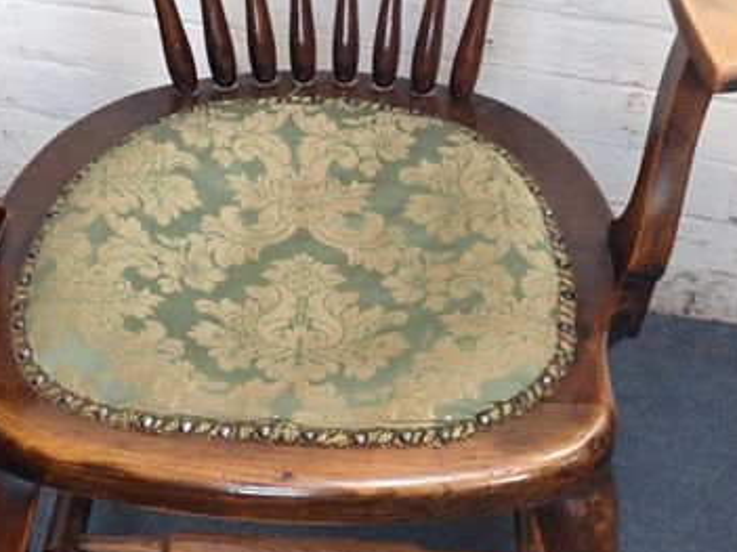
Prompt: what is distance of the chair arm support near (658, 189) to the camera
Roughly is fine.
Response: roughly 1.6 meters

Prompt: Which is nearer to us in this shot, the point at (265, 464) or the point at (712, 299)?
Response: the point at (265, 464)

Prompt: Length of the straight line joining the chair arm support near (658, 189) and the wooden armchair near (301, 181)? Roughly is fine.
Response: roughly 0.3 meters

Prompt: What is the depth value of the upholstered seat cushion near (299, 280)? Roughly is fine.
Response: roughly 1.7 meters

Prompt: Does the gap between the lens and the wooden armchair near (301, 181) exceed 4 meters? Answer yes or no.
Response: no

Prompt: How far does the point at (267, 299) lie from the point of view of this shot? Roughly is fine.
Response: roughly 1.7 meters

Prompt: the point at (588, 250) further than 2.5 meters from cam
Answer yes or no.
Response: no

